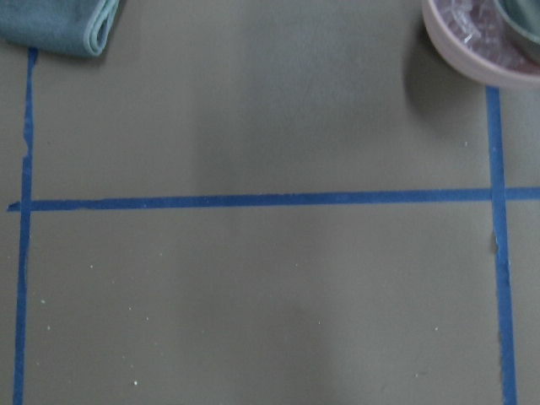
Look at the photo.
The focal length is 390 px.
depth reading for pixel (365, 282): 313 millimeters.
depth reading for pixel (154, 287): 333 millimeters.
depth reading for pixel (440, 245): 308 millimeters.
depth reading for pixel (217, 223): 331 millimeters.
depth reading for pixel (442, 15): 278 millimeters.
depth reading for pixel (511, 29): 225 millimeters.
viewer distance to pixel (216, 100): 338 millimeters.
